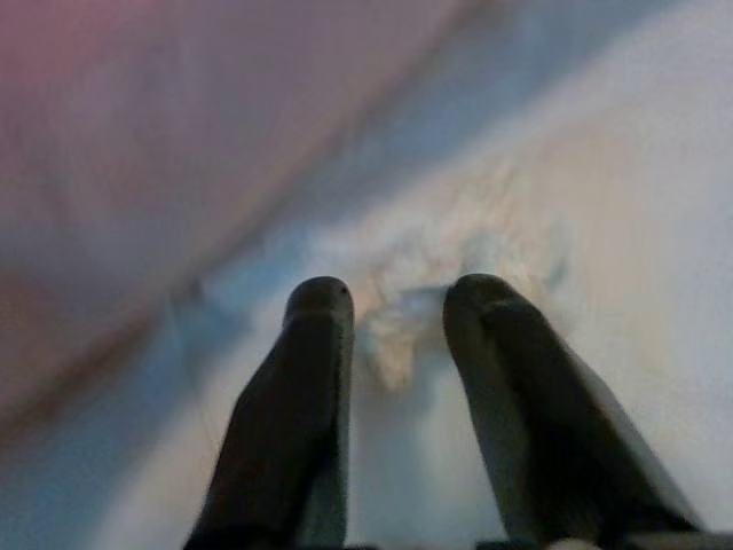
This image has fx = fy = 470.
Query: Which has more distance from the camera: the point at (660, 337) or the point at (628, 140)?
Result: I think the point at (628, 140).
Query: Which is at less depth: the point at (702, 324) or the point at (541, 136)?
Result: The point at (702, 324), I think.
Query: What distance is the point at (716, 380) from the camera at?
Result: Estimated at 4.7 in.
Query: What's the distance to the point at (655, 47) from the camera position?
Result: Maybe 7.3 in.
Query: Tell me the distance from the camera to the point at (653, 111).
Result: About 6.7 in from the camera.
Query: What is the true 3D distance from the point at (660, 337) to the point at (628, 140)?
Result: Roughly 3.0 in in a straight line.
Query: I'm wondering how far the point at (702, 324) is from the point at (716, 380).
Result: Roughly 0.6 in.
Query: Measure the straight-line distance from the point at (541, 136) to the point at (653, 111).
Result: Approximately 1.7 in.
